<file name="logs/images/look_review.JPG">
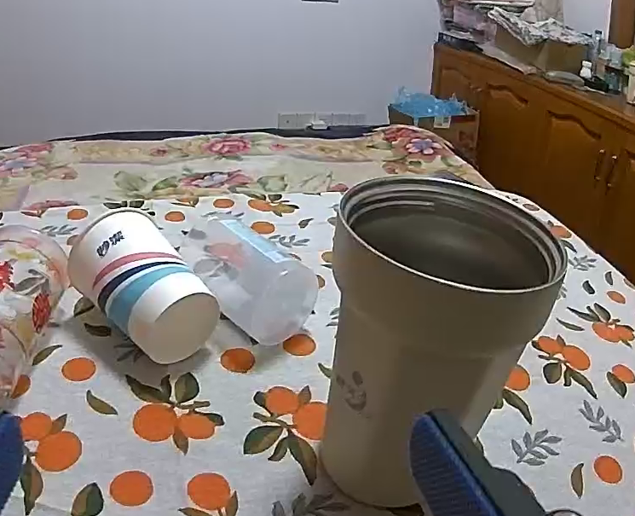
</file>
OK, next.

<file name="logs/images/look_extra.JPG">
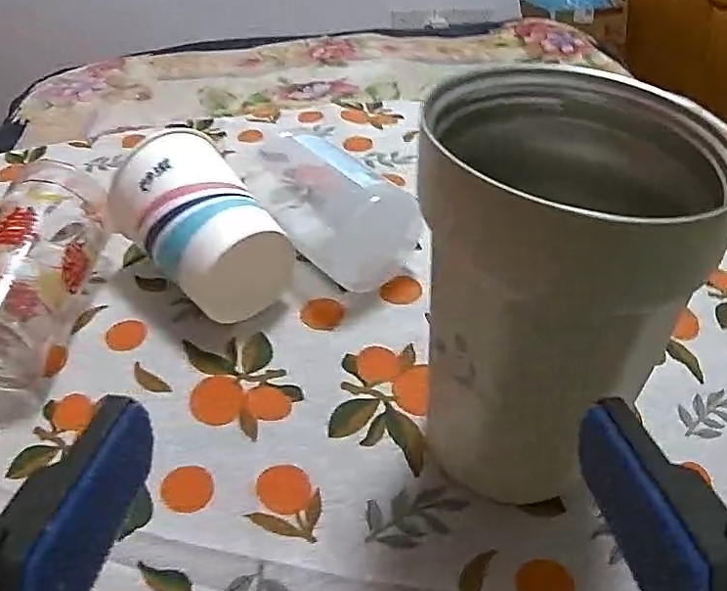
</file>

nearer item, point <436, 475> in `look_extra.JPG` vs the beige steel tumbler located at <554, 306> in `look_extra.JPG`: The beige steel tumbler located at <554, 306> in `look_extra.JPG`
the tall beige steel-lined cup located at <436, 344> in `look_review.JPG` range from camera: 16.5 centimeters
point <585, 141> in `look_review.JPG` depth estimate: 155.2 centimeters
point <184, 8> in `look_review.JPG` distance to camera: 196.0 centimeters
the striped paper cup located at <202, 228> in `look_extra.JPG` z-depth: 25.2 centimeters
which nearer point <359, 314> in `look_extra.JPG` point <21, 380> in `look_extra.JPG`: Point <21, 380> in `look_extra.JPG`
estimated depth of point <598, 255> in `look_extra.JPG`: 11.8 centimeters
